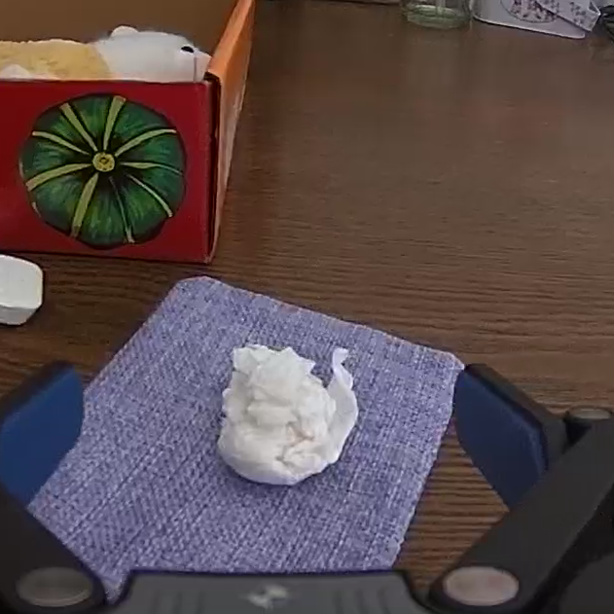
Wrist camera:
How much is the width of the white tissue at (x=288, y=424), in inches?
The white tissue at (x=288, y=424): about 1.4 inches.
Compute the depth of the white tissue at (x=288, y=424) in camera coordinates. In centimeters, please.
The depth is 17.7 centimeters.
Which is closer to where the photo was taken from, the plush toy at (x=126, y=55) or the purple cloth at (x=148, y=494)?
Should be the purple cloth.
